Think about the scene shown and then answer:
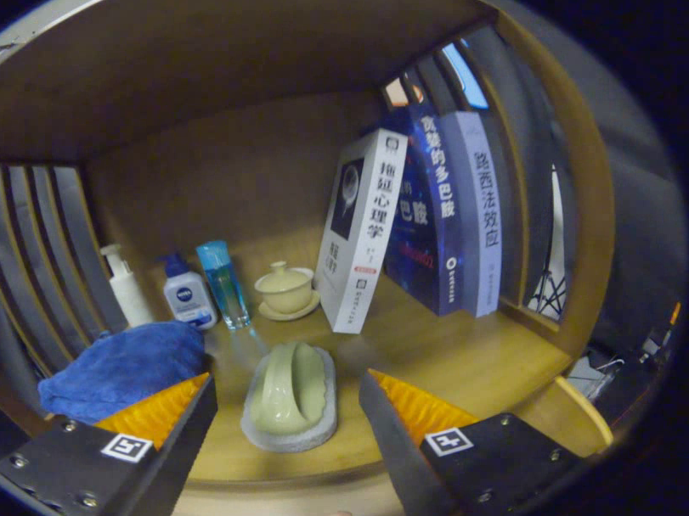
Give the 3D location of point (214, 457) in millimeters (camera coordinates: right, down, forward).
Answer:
(-86, 170, 137)

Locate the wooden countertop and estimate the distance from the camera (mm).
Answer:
[462,363], 218 mm

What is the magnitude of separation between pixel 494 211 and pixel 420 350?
174mm

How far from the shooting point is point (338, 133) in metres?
0.41

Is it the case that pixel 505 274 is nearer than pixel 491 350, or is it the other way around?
pixel 491 350

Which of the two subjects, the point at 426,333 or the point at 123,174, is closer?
the point at 426,333

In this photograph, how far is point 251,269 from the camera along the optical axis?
0.43 m

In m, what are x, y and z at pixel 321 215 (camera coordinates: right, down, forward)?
(-0.035, -0.078, 0.443)

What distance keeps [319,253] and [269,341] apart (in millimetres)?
176

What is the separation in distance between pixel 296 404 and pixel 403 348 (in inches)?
5.31

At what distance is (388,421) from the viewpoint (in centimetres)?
9.7

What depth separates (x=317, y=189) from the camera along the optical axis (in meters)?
0.43

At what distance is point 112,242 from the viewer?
0.35 metres

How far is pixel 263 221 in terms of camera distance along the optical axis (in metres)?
0.42

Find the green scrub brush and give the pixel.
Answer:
[291, 395]

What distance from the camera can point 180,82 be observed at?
8.95 inches

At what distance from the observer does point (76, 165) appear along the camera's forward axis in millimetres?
275

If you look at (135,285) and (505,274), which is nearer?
(505,274)

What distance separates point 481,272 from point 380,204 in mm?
134
